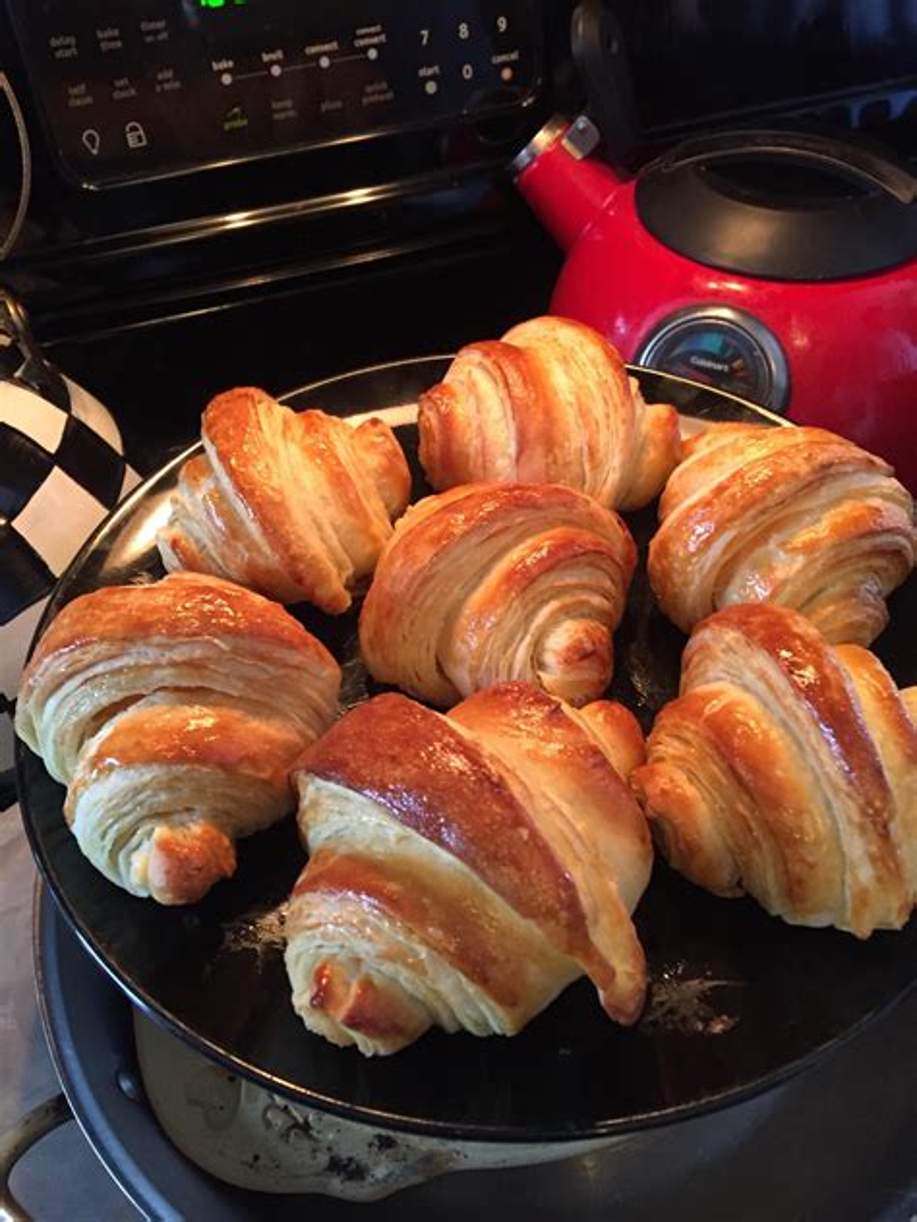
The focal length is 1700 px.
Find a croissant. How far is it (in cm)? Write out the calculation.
Position in the image: (465, 869)
Edge pixels: (295, 996), (639, 737)
Span in the image = sqrt((639 - 295)**2 + (996 - 737)**2) = 431 px
True span ~ 12.0 cm
Depth = focal length * true span / span in the image = 1700 * 12.0 / 431 = 47.3 cm
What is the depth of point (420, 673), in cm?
56.4
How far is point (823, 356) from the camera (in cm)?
64.4
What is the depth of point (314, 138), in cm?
69.8
